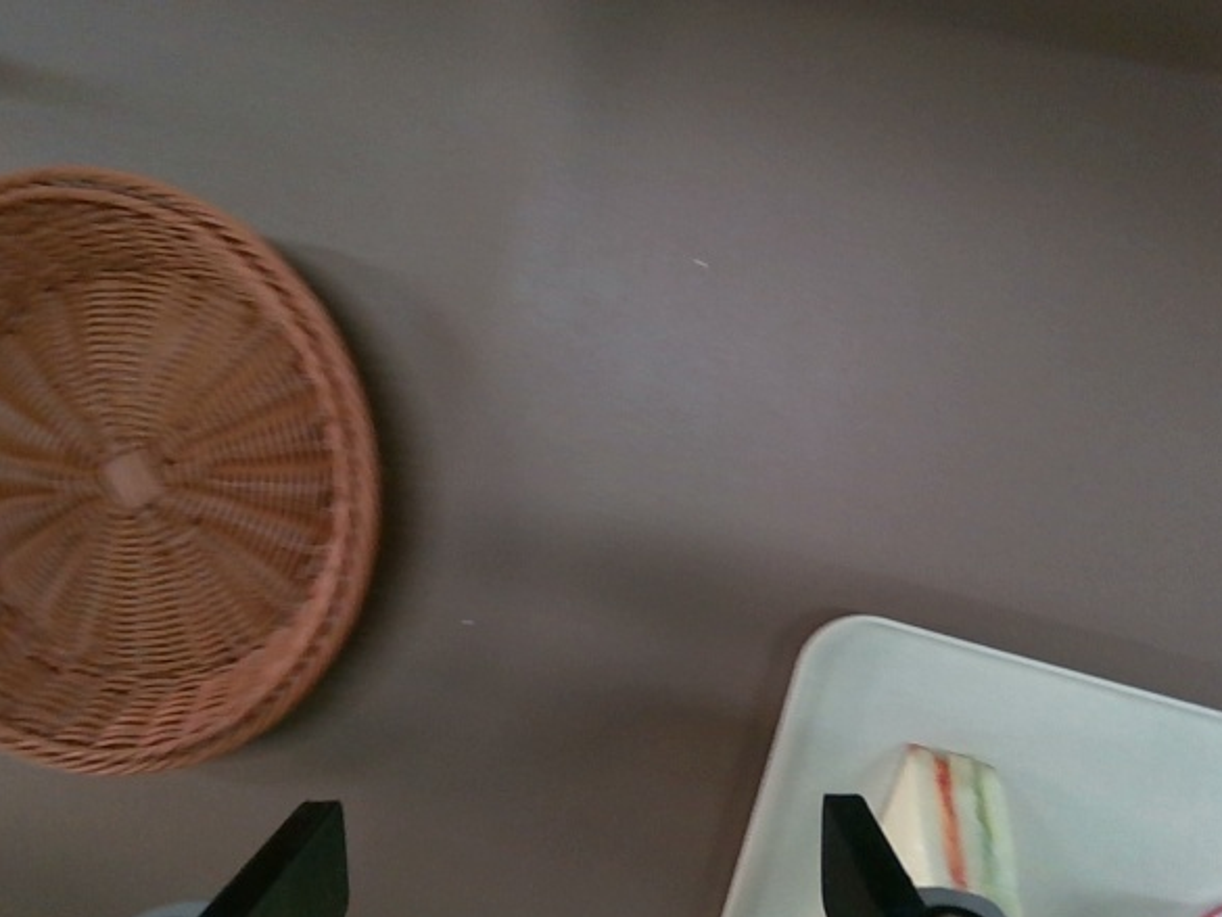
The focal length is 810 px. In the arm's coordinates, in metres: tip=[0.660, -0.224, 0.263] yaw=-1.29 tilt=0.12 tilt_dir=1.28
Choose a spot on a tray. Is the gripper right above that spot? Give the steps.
Tray: at (1051, 732)
Where the gripper would land: (662, 562)
Gap right in the picture ≈ 0.196 m
Gap up in the picture ≈ -0.087 m
Picture right, in the arm's axes = (cos(yaw), sin(yaw)) = (cos(-1.29), sin(-1.29)) = (0.277, -0.961)
Picture up, in the arm's axes = (-sin(yaw), cos(yaw)) = (0.961, 0.277)
Move = gap right × picture right + gap up × picture up = 0.196 × (0.277, -0.961) + (-0.087) × (0.961, 0.277) = (-0.029, -0.212) m
Goal = tip + move = (0.660, -0.224) + (-0.029, -0.212) = (0.631, -0.436) m
Distance to move = √((-0.029)² + (-0.212)²) = 0.214 m
Lined up (within 0.02 m)? 0.214 ≥ 0.02, so no
